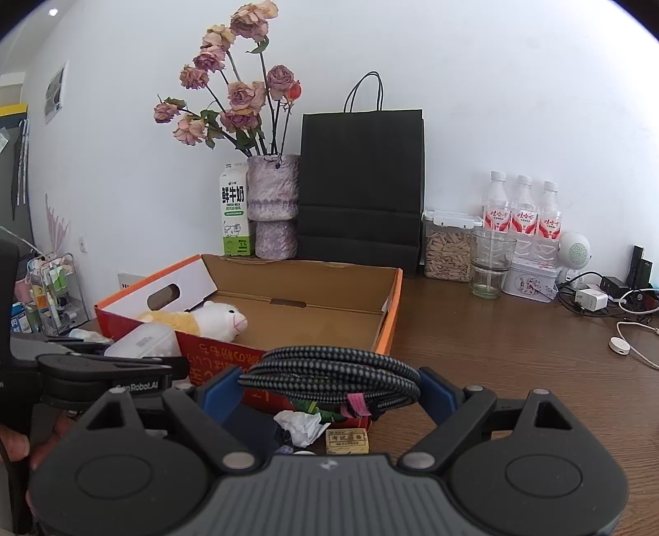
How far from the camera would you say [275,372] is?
12.4 cm

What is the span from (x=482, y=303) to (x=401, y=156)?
0.990ft

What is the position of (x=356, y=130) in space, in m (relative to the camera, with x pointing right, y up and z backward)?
(0.050, 0.329, -0.541)

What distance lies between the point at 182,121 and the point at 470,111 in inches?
24.37

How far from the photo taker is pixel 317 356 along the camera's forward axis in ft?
0.39

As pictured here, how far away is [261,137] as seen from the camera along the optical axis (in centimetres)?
57.8

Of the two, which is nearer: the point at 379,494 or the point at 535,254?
the point at 379,494

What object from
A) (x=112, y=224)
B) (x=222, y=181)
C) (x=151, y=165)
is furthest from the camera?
(x=112, y=224)

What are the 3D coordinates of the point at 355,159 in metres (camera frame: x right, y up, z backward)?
(0.048, 0.270, -0.559)

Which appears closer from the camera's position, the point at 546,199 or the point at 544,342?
the point at 544,342

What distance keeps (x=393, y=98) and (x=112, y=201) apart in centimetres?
115.8

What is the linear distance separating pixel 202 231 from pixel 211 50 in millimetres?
578

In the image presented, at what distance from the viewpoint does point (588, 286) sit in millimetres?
512

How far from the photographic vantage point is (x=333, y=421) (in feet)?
0.76

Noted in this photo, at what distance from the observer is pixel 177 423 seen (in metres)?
0.07

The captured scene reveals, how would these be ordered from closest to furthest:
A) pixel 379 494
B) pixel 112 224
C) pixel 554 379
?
pixel 379 494, pixel 554 379, pixel 112 224

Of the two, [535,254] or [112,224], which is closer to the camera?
[535,254]

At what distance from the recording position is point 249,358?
23.1 cm

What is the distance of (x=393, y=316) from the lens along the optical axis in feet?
0.90

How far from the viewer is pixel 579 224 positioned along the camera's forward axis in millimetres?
510

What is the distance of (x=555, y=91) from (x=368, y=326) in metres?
0.67

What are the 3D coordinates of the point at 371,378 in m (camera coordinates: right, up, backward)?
(0.015, -0.030, -0.112)

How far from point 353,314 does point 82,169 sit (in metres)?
1.53
